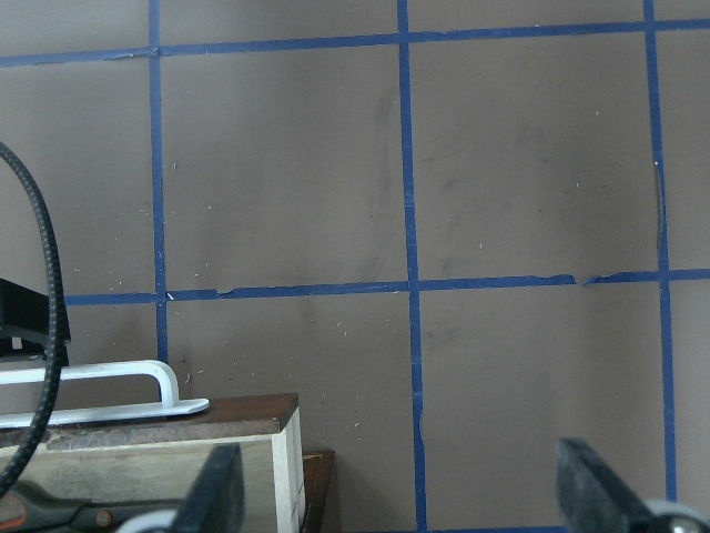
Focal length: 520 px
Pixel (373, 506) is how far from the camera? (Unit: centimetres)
approximately 49.3 centimetres
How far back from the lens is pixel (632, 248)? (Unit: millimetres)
approximately 489 millimetres
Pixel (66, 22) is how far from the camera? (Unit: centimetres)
approximately 50.2 centimetres
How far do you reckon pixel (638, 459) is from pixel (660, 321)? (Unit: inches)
approximately 5.2 inches
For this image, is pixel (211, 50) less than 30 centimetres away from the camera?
no
